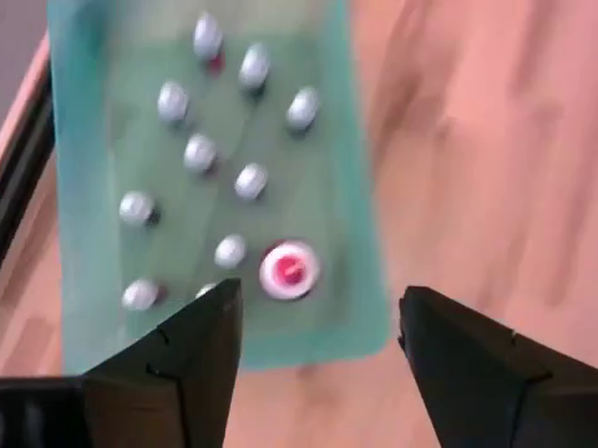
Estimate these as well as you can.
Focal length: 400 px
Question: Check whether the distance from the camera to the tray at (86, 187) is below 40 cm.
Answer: Yes

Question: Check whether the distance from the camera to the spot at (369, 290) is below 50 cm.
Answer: Yes

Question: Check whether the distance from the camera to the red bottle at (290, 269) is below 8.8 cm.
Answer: No

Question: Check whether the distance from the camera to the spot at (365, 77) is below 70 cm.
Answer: Yes

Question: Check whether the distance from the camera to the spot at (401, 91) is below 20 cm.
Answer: No

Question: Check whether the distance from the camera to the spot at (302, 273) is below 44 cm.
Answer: Yes

